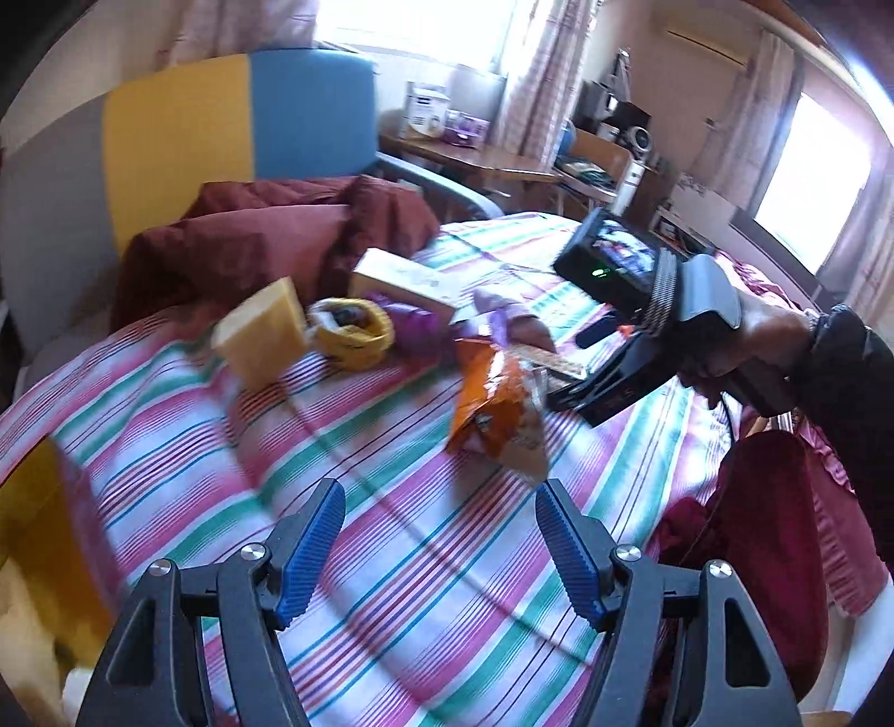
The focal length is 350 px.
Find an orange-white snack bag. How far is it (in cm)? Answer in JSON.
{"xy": [498, 420], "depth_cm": 22.4}
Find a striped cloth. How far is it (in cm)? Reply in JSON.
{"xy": [439, 614], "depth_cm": 17.2}
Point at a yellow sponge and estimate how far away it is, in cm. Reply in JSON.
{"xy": [258, 339], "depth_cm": 22.2}
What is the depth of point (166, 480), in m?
0.18
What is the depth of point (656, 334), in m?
0.18
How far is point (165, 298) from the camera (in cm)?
29.7
